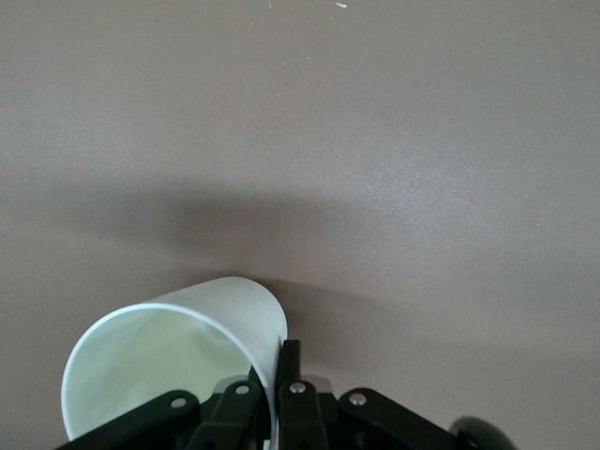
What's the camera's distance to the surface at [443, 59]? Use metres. 0.197 m
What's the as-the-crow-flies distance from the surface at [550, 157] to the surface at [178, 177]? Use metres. 0.208 m
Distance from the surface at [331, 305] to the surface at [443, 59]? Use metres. 0.150 m
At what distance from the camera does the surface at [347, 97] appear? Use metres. 0.201 m
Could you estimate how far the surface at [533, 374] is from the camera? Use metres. 0.204 m
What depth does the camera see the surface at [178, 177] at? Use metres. 0.209 m
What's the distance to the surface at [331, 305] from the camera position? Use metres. 0.208 m
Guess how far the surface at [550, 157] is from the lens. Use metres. 0.197 m
